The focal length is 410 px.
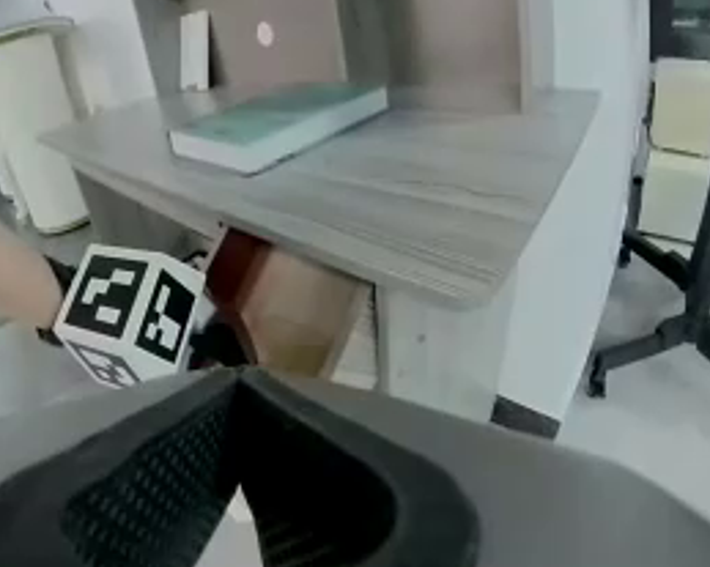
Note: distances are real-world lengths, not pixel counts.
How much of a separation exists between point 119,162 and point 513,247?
48.3cm

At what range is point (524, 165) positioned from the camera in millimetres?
338

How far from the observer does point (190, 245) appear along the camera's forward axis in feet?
3.61

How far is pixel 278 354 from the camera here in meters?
0.42

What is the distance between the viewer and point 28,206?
1219 mm

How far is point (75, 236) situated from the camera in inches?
49.66

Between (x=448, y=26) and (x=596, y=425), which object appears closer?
(x=448, y=26)

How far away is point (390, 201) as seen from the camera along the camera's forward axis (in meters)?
0.31

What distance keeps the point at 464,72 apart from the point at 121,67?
1.28 m

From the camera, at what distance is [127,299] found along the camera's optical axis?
226 mm

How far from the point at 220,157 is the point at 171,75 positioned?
0.72 meters

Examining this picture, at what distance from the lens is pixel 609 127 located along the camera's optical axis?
52.0 centimetres

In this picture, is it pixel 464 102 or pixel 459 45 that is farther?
pixel 459 45

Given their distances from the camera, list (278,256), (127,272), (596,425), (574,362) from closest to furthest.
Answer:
(127,272), (278,256), (574,362), (596,425)

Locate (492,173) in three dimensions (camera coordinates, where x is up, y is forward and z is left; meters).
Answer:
(0.083, 0.333, -0.113)

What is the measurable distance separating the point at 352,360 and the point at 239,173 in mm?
205

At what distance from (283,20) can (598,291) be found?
0.74 m

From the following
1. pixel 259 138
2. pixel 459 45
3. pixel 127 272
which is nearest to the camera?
pixel 127 272

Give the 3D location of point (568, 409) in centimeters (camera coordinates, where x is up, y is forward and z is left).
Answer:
(-30.7, 99.9, -50.3)

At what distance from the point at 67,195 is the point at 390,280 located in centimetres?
144.7

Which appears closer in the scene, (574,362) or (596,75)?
(596,75)

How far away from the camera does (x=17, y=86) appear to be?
3.096 feet

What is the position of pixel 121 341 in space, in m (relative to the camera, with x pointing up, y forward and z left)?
(-0.039, 0.217, 0.129)
